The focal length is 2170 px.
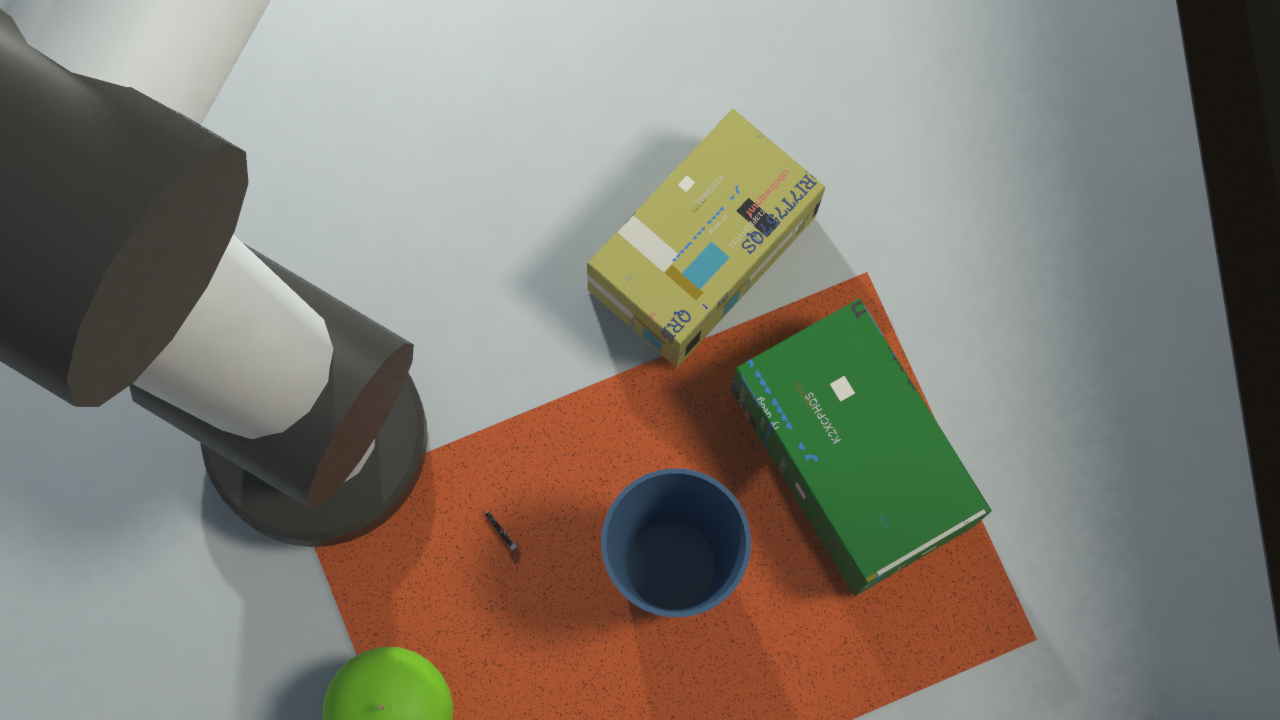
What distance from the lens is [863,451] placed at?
130.6 centimetres

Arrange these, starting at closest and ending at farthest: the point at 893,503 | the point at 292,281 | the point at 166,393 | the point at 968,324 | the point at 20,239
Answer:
1. the point at 20,239
2. the point at 166,393
3. the point at 292,281
4. the point at 893,503
5. the point at 968,324

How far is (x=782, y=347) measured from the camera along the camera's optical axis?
51.96 inches

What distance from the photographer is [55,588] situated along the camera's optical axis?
134.6 centimetres

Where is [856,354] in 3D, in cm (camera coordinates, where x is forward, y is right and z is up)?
(132.0, 13.2, 0.3)

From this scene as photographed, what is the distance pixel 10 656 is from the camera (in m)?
1.34

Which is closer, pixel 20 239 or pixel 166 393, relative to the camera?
pixel 20 239

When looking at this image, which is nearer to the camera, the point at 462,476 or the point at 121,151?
the point at 121,151

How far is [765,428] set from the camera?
4.374 feet

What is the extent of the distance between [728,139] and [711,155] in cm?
1.5

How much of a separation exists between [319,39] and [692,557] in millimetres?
422

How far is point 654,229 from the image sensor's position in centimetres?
133.4

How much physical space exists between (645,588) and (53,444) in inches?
15.13

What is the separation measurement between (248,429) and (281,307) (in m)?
0.12

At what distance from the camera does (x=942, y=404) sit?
1.38 m

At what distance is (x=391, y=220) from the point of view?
55.24 inches

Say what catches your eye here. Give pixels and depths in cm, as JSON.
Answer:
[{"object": "bolt", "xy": [502, 532], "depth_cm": 135.3}]

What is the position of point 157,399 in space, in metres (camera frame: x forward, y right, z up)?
(1.152, -0.257, -0.021)
